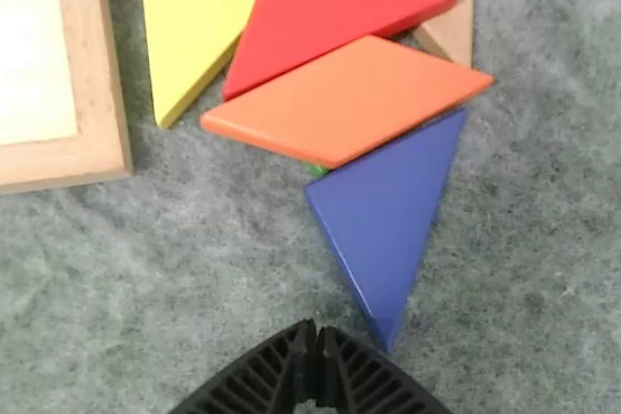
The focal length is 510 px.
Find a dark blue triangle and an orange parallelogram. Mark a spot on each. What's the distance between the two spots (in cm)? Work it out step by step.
Dark blue triangle: pixel (385, 224), depth ≈ 12.8 cm
Orange parallelogram: pixel (345, 101), depth ≈ 12.5 cm
Offset in the image plane ≈ 3.2 cm
Depth offset = 12.8 - 12.5 = 0.3 cm
Straight-line distance = √(offset in the image plane² + depth offset²) = √(3.2² + 0.3²) = 3.2 cm
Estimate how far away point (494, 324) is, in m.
0.142
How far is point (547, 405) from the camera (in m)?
0.142
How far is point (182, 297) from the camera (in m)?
0.132
